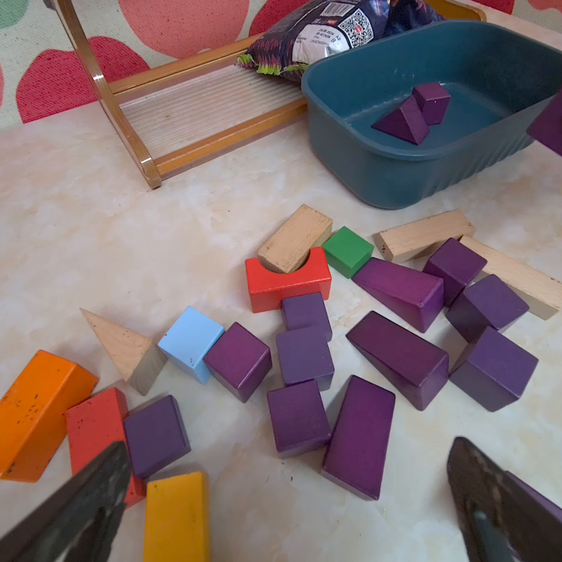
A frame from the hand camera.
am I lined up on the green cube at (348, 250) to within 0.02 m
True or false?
false

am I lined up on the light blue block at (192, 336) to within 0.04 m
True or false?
false

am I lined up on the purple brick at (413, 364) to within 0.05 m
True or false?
false

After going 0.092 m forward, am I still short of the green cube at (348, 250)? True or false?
true

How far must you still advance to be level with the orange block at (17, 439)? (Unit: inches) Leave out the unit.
1.9

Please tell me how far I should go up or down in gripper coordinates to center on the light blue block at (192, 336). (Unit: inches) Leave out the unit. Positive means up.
-1.2

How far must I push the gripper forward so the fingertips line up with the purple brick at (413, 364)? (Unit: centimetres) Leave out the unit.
8.4

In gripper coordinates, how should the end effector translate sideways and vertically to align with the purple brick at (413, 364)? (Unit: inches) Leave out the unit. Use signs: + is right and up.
[3.1, -1.7]

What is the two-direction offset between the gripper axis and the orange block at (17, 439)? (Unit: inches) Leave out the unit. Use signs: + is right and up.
[-5.5, -2.3]

